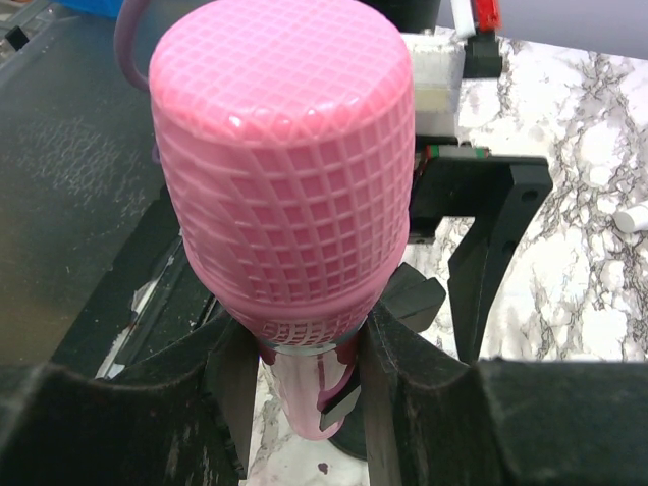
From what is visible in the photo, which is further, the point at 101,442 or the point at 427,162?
the point at 427,162

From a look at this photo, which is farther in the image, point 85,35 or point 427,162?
point 85,35

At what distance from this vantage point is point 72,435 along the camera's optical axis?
4.0cm

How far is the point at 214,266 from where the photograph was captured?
6.7 centimetres

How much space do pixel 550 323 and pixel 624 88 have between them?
390mm

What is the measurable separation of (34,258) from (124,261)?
0.360 feet

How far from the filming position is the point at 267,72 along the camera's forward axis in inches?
2.00

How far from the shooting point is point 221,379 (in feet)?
0.26

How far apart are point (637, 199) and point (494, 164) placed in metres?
0.38

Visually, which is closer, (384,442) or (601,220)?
(384,442)

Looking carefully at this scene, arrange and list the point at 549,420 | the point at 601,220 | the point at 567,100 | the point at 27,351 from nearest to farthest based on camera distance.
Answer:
the point at 549,420 < the point at 27,351 < the point at 601,220 < the point at 567,100

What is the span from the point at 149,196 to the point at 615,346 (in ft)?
1.74

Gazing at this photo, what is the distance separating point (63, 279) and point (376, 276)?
1.549 feet

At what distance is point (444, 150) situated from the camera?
0.625 feet

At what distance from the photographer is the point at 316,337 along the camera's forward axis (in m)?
0.09

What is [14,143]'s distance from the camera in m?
0.56

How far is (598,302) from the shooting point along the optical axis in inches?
15.55

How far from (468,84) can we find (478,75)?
47.9cm

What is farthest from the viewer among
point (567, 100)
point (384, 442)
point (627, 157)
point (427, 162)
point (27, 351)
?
point (567, 100)

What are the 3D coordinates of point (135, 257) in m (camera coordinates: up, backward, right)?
(-0.016, -0.449, -0.213)

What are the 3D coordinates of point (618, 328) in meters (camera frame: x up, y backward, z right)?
(-0.083, -0.381, 0.287)

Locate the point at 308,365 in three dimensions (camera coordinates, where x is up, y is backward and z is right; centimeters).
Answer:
(-3.2, -10.3, -0.4)

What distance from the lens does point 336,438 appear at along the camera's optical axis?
33.7cm
